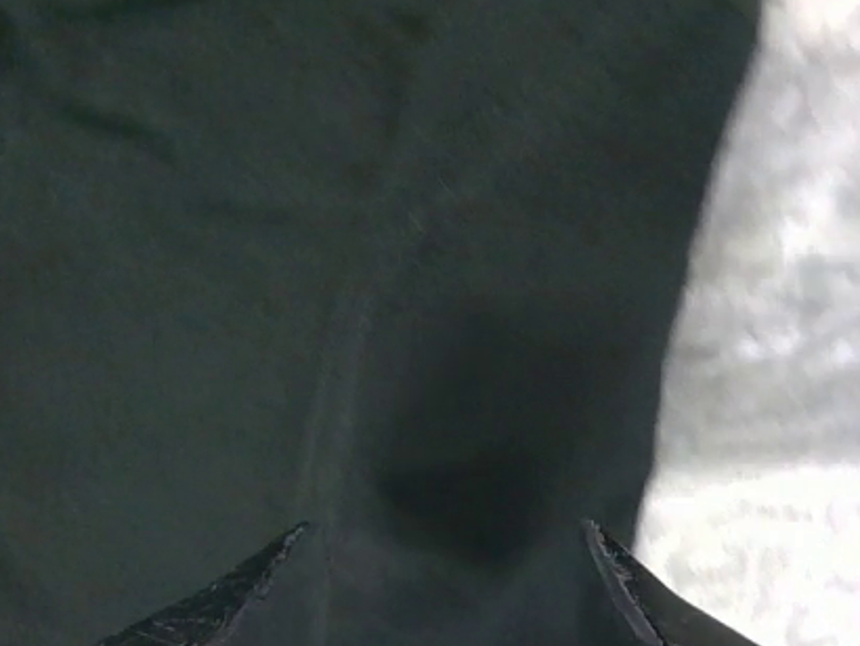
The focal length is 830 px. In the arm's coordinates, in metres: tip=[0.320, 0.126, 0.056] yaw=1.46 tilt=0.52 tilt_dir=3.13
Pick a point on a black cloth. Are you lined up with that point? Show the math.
Black cloth: at (196, 248)
Spot straight below the gripper: (463, 465)
Gap right in the image ≈ -0.058 m
Gap up in the image ≈ 0.047 m
Image right, in the arm's axes = (cos(yaw), sin(yaw)) = (cos(1.46), sin(1.46)) = (0.111, 0.994)
Image up, in the arm's axes = (-sin(yaw), cos(yaw)) = (-0.994, 0.111)
Move = gap right · image right + gap up · image up = -0.058 · (0.111, 0.994) + 0.047 · (-0.994, 0.111) = (-0.053, -0.052) m
Goal = tip + move = (0.320, 0.126) + (-0.053, -0.052) = (0.267, 0.074) m
Length of the move = √((-0.053)² + (-0.052)²) = 0.074 m
Lined up (within 0.02 m)? 0.074 ≥ 0.02, so no
